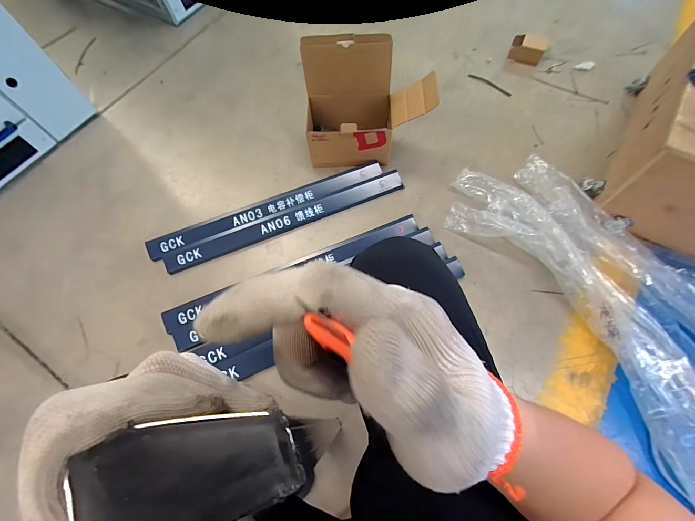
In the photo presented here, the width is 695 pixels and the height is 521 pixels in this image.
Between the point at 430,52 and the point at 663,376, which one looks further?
the point at 430,52

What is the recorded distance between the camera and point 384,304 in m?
0.125

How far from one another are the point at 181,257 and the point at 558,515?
3.433 feet

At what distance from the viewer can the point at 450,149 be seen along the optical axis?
121.8 centimetres

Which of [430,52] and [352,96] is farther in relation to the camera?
[430,52]

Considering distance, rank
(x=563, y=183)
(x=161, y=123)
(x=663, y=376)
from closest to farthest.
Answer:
1. (x=663, y=376)
2. (x=563, y=183)
3. (x=161, y=123)

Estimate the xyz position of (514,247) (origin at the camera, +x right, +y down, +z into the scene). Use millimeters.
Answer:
(534, -43, 1031)

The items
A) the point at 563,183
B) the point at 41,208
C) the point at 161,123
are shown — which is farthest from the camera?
the point at 161,123

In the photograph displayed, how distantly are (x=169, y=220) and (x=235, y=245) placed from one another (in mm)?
273

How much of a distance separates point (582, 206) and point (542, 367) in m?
0.524

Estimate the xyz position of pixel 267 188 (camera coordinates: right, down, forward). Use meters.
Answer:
(-0.284, -0.254, 1.141)

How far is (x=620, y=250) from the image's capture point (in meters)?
1.024

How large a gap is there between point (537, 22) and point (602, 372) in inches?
64.62

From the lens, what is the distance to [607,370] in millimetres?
873

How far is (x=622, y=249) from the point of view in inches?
40.33

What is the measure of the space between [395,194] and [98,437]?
110.3 cm

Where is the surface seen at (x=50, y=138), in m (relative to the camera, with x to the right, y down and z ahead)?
(-1.163, -0.479, 1.262)

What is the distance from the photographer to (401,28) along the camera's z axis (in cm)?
139.8

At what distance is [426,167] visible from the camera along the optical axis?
1.203 meters

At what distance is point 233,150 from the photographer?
123.0 cm

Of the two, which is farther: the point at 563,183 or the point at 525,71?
the point at 525,71

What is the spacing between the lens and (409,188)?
1154 mm

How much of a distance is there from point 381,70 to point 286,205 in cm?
52.4
